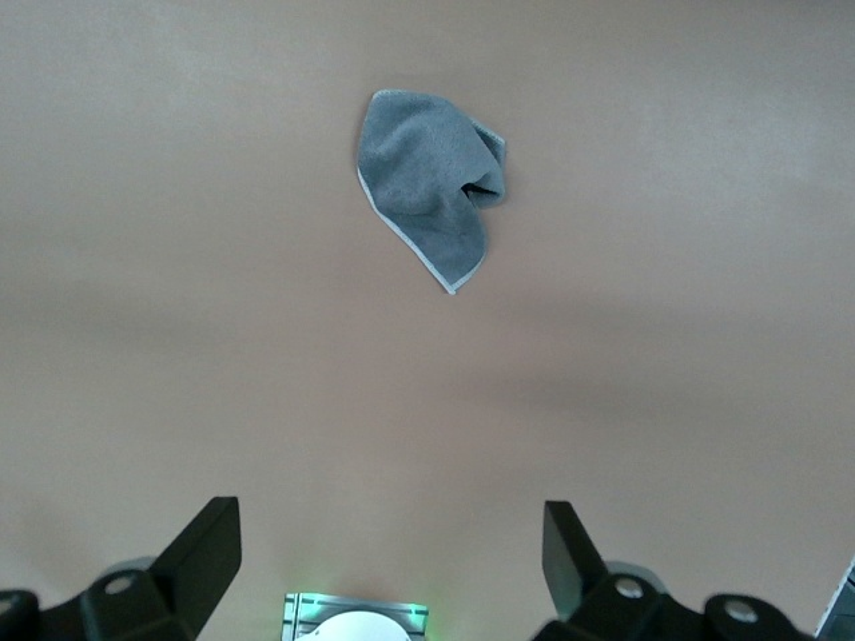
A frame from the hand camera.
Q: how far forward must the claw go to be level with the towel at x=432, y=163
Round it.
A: 38 cm more.
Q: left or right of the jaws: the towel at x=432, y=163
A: Right.
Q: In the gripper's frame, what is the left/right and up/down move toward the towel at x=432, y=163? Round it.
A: You'd move 2 cm right and 18 cm up.
